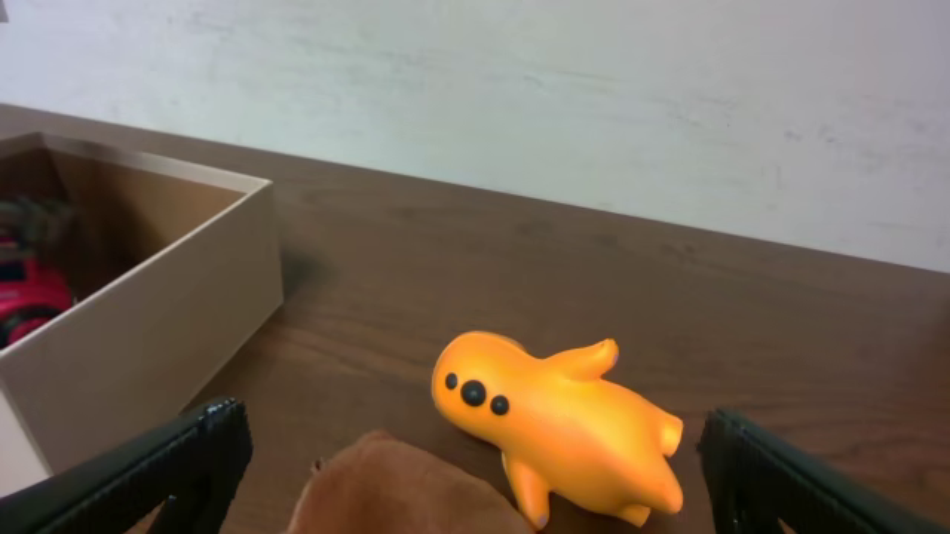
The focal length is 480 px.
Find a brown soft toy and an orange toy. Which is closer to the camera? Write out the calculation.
Brown soft toy: at (383, 490), depth ≈ 19.3 cm
Orange toy: at (582, 435), depth ≈ 23.6 cm
Comparison: 19.3 < 23.6
Answer: brown soft toy
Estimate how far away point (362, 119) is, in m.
0.59
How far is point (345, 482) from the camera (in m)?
0.20
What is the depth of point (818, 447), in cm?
32.8
